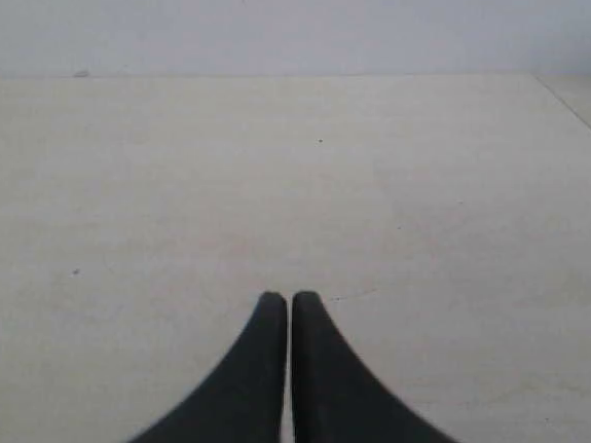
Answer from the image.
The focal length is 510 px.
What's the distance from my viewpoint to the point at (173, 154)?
I'd estimate 491 millimeters.
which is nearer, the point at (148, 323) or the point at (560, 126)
That would be the point at (148, 323).
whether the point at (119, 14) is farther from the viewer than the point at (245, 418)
Yes.
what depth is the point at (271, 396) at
Looks like 76 millimeters.
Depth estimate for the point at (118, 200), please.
The point at (118, 200) sits about 431 millimeters away.
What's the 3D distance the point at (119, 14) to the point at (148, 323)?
I'd say 416 millimeters.
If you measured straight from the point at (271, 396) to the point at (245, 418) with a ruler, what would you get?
Just about 8 millimeters.
